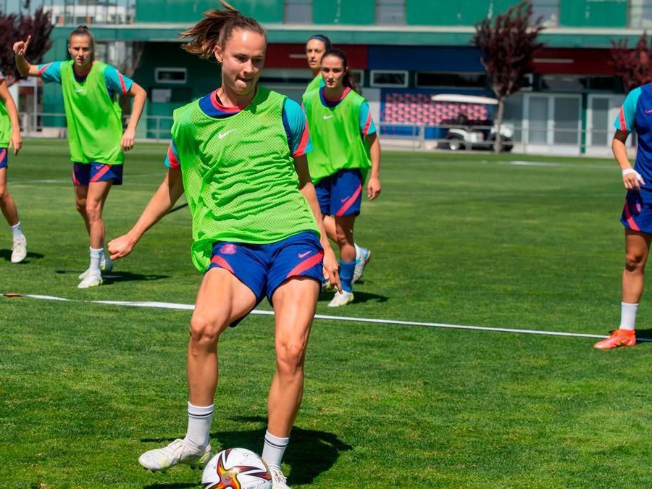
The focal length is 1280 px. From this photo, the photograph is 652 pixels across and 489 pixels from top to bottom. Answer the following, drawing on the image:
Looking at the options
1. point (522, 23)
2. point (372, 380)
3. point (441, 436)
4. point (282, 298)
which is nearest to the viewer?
point (282, 298)

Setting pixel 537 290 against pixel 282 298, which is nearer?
pixel 282 298

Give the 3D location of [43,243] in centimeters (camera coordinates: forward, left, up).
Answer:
(1502, 331, 2)

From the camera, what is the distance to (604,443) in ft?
20.6

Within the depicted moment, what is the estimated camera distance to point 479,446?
611 centimetres

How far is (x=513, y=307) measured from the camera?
11.0 metres

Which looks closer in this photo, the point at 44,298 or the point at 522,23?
the point at 44,298

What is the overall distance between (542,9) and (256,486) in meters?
57.4

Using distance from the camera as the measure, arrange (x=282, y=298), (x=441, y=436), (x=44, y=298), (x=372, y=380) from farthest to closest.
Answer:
1. (x=44, y=298)
2. (x=372, y=380)
3. (x=441, y=436)
4. (x=282, y=298)

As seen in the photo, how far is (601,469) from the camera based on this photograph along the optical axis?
5.78 m

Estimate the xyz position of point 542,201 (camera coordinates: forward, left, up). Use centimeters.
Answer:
(2439, -412, 81)

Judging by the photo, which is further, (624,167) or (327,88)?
(327,88)

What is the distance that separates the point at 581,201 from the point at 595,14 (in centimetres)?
3611

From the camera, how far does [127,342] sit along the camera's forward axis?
8535 mm

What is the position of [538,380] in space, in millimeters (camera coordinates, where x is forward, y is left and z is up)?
(7797, -1292, -828)

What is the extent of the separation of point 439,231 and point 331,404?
443 inches

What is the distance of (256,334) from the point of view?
912 cm

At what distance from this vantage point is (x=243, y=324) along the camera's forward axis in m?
9.55

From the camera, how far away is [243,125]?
18.5 feet

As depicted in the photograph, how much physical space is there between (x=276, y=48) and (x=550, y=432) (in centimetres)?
5688

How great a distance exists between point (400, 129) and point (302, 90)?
5640 mm

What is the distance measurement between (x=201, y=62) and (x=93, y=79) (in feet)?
173

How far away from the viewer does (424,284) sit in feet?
40.6
